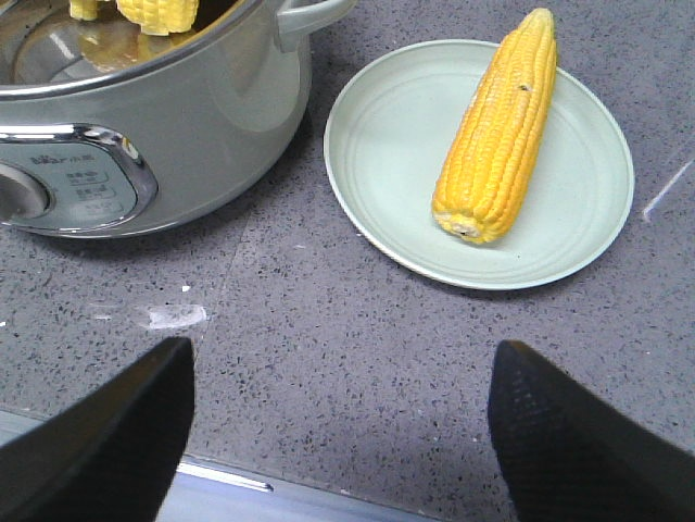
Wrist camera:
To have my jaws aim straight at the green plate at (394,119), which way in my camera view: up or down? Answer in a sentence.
In the wrist camera frame, the gripper points at the green plate at (394,119) by going up.
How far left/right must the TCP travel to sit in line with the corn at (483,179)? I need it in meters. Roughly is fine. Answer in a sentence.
The left/right gap between the gripper fingers and the corn at (483,179) measures 0.08 metres right.
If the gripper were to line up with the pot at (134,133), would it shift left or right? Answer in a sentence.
With the gripper as reference, the pot at (134,133) sits to the left.
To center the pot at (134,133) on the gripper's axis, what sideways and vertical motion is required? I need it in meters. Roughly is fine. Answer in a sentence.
The in-plane displacement from the gripper axis to the pot at (134,133) amounts to 0.09 metres left and 0.03 metres up.
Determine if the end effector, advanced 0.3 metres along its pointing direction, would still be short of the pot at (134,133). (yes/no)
No
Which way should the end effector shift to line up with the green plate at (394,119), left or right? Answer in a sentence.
With respect to the fingers, the green plate at (394,119) is located on the right.
